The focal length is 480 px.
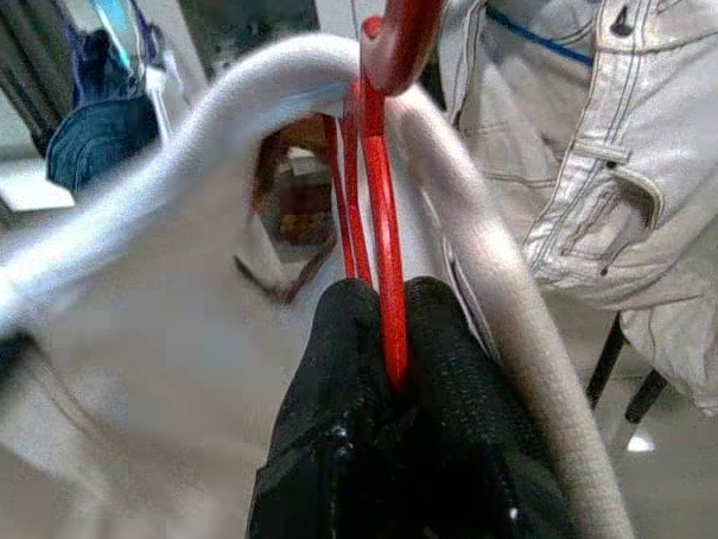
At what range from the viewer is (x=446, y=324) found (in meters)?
0.071

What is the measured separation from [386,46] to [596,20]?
41.2cm

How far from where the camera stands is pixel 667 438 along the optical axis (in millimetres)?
937

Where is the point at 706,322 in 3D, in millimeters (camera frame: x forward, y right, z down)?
(487, 352, 54)

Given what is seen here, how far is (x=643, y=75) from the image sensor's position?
37.7cm

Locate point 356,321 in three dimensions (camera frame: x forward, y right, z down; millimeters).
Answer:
(70, 0, 8)

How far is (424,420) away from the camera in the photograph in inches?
2.46

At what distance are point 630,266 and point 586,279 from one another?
0.042 meters

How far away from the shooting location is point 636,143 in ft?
1.296

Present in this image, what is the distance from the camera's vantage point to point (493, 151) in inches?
21.56

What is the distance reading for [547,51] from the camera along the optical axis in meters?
0.457

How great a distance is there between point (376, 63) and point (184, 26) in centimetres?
97.4

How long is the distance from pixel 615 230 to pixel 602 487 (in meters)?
0.455

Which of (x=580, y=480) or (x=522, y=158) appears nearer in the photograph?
(x=580, y=480)

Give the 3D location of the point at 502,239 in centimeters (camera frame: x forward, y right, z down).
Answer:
(8.0, 2.4, -0.5)

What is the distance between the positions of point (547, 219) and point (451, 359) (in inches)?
16.59

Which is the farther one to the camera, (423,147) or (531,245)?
(531,245)

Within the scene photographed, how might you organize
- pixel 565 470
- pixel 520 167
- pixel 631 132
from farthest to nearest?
pixel 520 167, pixel 631 132, pixel 565 470

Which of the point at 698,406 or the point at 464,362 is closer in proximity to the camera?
the point at 464,362

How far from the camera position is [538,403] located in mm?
69

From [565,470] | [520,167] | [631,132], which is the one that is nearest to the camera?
[565,470]

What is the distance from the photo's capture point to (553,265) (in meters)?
0.485
